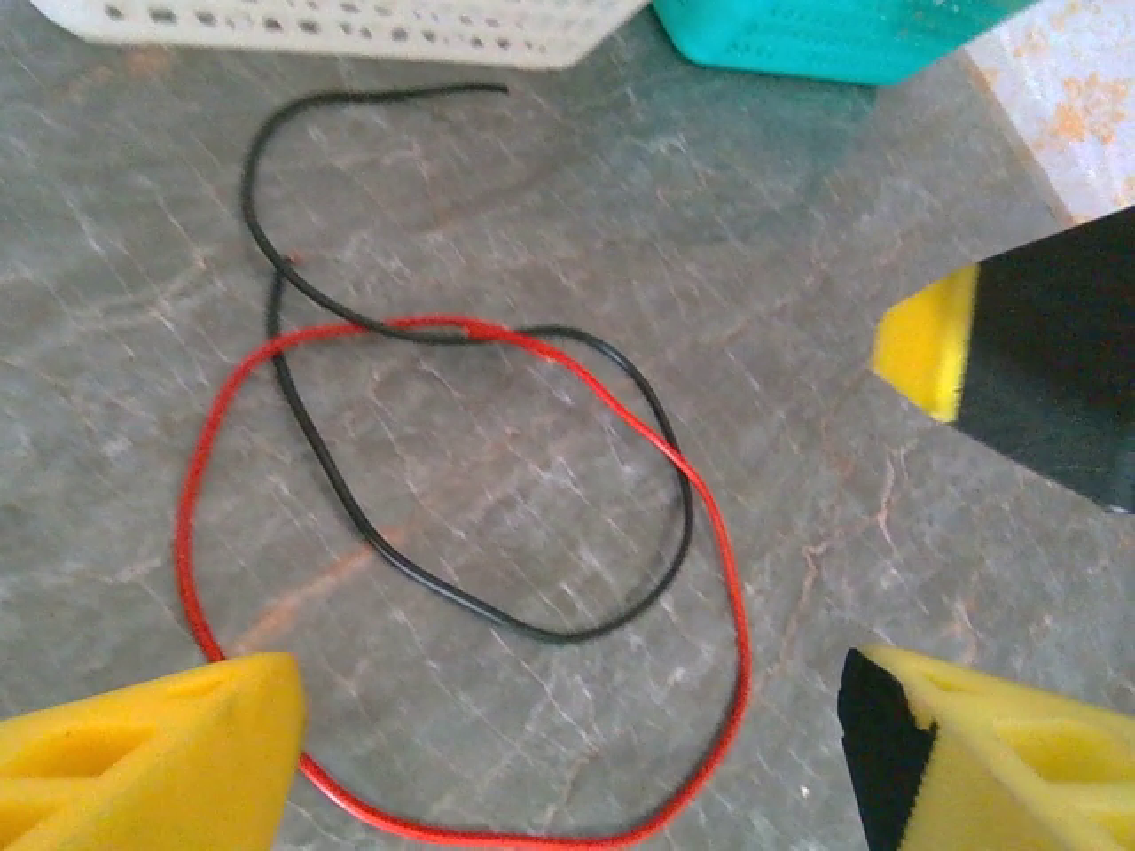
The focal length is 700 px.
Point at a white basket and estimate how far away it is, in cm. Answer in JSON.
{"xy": [522, 34], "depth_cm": 25.8}
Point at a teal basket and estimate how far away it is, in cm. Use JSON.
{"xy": [873, 43], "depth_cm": 37.2}
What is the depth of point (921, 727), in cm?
7.3
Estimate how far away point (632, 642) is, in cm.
21.2
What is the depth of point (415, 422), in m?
0.21
